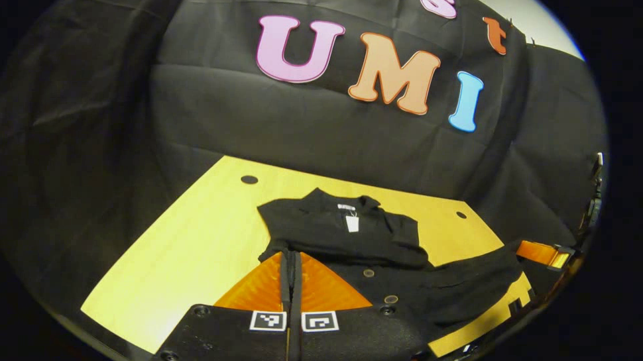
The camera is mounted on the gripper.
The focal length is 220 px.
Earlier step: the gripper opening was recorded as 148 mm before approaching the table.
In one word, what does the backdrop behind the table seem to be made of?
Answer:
Fabric
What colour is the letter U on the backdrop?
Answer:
The letter U is pink.
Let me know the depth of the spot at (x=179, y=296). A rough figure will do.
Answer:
around 8 in
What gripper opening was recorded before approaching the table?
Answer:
The recorded gripper opening was 148 mm.
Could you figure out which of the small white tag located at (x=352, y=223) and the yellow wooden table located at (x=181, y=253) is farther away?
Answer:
the small white tag
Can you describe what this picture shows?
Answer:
A wide-angle gripper camera view shows a dark piece of clothing lying on a table, with a dark cloth backdrop and colourful letters behind it.
